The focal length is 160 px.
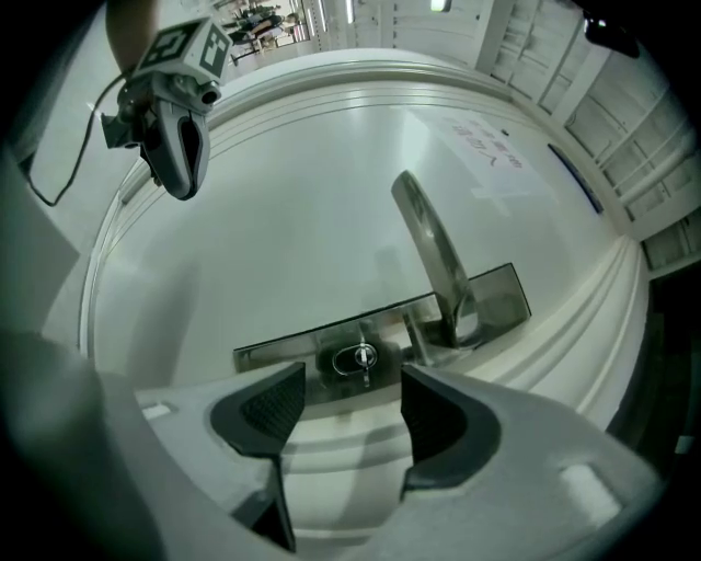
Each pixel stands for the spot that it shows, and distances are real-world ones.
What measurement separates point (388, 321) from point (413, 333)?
24 millimetres

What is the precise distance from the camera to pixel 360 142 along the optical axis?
223mm

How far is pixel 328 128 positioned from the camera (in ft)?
0.805

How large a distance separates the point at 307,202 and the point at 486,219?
230 mm

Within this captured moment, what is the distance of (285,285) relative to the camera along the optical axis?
0.163 m

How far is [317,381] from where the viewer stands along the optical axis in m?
0.127

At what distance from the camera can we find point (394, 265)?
6.30 inches

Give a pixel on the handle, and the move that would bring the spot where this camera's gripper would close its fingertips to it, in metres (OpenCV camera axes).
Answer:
[432, 259], offset (0.057, -0.067, -0.009)

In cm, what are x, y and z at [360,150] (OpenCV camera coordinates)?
(1.4, -20.1, 21.6)

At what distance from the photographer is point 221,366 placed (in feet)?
0.461

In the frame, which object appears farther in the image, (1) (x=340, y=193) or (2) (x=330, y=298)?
(1) (x=340, y=193)

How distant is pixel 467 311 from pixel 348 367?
3.92 inches

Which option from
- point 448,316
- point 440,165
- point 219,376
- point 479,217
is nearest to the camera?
point 448,316

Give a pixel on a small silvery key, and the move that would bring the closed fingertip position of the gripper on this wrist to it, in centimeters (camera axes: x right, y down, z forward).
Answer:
(365, 357), offset (1.8, 1.2, 2.4)

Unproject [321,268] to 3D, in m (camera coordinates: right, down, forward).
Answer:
(-0.031, -0.012, 0.165)

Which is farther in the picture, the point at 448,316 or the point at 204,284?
the point at 204,284

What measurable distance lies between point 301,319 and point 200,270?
17.0 cm

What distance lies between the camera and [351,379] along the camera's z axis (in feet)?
0.412

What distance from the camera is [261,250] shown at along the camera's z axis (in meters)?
0.178
